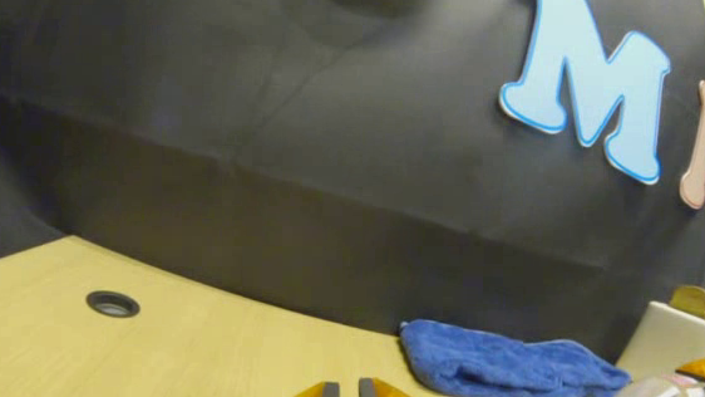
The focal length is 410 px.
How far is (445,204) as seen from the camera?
0.538 m

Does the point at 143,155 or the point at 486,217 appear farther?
the point at 486,217

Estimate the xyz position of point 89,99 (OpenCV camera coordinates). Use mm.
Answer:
(-348, -152, 437)

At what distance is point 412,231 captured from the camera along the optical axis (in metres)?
0.534

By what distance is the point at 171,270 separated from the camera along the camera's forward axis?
1.629ft

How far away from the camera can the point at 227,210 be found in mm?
492

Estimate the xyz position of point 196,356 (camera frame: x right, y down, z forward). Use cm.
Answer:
(-14.0, 16.0, 31.6)

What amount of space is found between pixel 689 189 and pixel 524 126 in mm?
481

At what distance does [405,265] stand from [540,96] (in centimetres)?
35.5

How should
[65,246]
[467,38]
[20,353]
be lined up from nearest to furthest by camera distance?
1. [20,353]
2. [65,246]
3. [467,38]

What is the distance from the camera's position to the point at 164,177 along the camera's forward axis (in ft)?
1.555

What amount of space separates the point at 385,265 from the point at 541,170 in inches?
11.27

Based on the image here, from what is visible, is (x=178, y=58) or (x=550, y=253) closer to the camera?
(x=178, y=58)

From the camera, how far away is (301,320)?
1.644ft

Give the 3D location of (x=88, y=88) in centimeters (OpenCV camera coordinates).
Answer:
(-35.1, -17.0, 43.4)

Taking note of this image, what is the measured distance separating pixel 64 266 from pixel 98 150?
180 mm

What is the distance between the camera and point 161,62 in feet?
1.485

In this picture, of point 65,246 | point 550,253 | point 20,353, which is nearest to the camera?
point 20,353

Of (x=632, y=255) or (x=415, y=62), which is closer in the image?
(x=415, y=62)

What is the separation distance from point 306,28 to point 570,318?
671mm

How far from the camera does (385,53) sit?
1.665 ft

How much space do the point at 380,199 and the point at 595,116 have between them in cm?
40.3

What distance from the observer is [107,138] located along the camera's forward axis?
0.451 m
